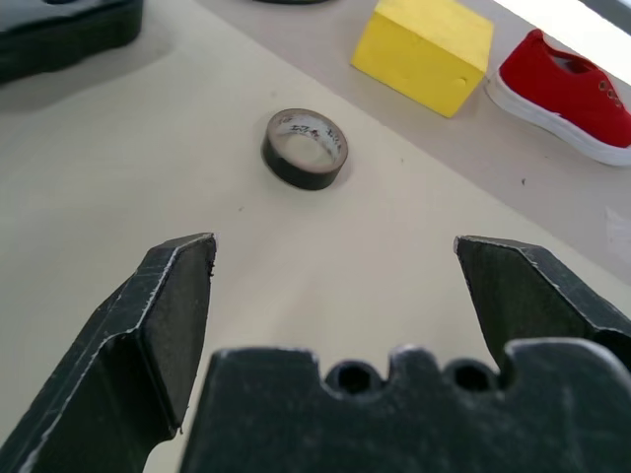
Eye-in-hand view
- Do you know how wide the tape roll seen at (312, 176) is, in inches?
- It's about 2.0 in across.
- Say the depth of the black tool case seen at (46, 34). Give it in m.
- It's 0.197 m away.
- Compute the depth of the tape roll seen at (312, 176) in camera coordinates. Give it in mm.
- It's roughly 230 mm from the lens.
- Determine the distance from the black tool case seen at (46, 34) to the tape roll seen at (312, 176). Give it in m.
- My estimate is 0.155 m.
